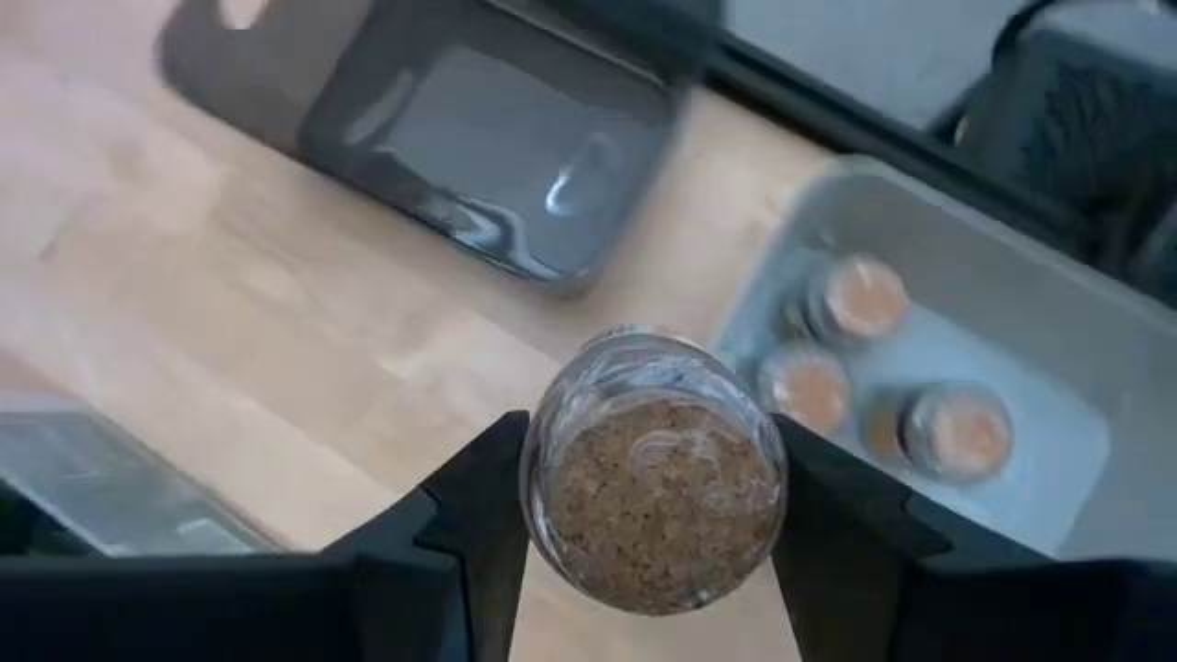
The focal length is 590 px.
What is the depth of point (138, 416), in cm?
29.5
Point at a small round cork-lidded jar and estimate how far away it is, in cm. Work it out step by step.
Location: (651, 471)
Endpoints: (553, 381), (747, 574)
Size in the image = sqrt((747 - 553)**2 + (574 - 381)**2) = 274 px
Physical size ~ 4.0 cm
Distance from the camera = focal length * physical size / size in the image = 590 * 4.0 / 274 = 8.6 cm
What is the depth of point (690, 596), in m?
0.080
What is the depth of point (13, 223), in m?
0.311
